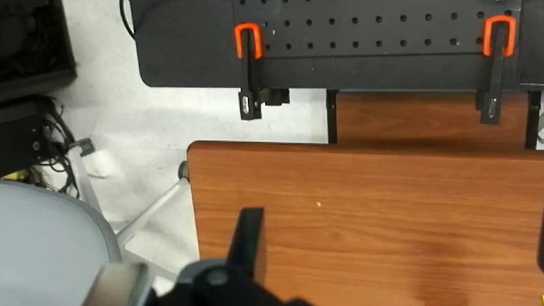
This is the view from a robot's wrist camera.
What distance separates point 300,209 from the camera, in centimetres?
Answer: Close to 69.1 centimetres.
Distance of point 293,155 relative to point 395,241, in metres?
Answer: Estimated: 0.176 metres.
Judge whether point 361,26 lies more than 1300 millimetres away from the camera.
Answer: No.
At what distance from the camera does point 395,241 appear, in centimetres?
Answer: Somewhere near 65.5 centimetres.
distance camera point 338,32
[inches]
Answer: I'd say 22.1 inches.
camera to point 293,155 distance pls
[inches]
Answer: That's 26.5 inches.
